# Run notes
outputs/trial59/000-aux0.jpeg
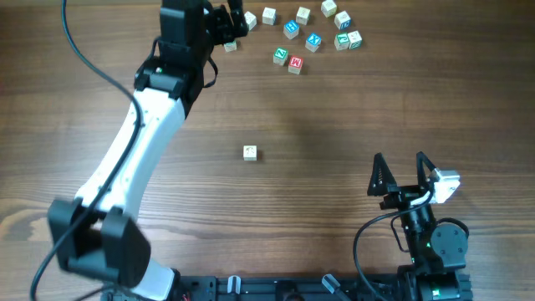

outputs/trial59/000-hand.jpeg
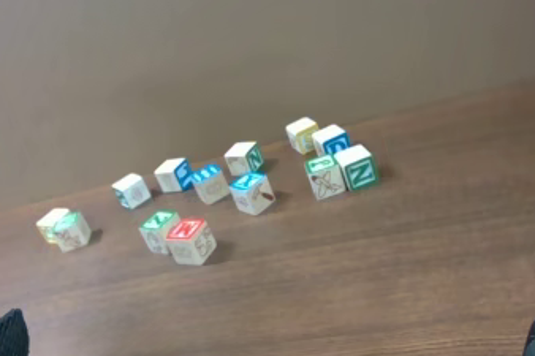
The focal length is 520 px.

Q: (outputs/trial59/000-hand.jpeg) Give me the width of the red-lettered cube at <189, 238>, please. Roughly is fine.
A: 4 cm.
